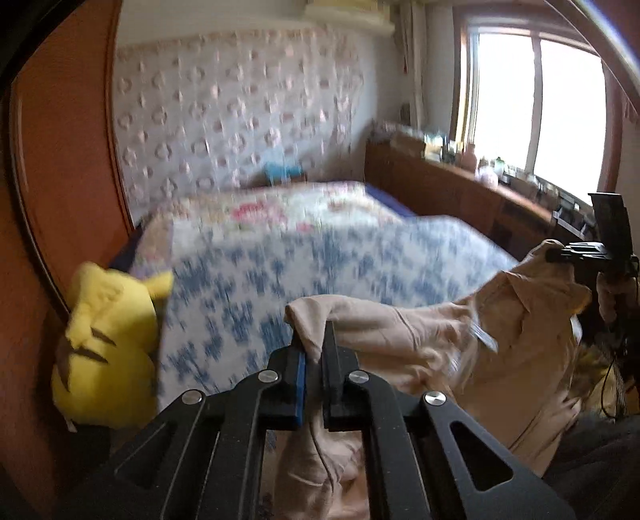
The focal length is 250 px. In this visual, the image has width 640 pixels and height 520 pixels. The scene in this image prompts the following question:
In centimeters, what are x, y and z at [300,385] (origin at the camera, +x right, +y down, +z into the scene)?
(-0.5, 3.9, 7.6)

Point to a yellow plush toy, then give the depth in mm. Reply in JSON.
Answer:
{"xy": [108, 343], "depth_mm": 320}

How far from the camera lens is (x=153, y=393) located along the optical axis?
365mm

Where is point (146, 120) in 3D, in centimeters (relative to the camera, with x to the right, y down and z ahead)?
(-131.6, -117.1, 134.8)

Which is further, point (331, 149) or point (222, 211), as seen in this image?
point (331, 149)

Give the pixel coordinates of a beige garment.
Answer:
[404, 331]

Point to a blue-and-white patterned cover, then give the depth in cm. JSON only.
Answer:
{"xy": [304, 260], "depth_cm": 38.2}

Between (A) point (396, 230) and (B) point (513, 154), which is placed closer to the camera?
(A) point (396, 230)

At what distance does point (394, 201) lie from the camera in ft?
4.608

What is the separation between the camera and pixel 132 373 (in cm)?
33.8

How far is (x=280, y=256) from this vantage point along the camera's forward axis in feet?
1.278

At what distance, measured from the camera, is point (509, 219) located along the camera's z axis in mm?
1119

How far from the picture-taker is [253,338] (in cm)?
25.6

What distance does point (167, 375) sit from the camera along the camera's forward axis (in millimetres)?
205

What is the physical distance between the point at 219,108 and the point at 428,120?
1.832m

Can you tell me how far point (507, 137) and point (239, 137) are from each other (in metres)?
2.170

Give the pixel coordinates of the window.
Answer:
[536,107]

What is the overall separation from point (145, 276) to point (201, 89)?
1.650 meters

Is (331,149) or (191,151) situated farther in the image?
(331,149)

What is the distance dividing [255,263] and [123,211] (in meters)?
1.022

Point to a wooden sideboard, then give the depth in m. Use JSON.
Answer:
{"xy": [451, 188], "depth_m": 1.471}

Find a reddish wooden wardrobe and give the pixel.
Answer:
[64,160]

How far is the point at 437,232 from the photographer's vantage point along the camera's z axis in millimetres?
488
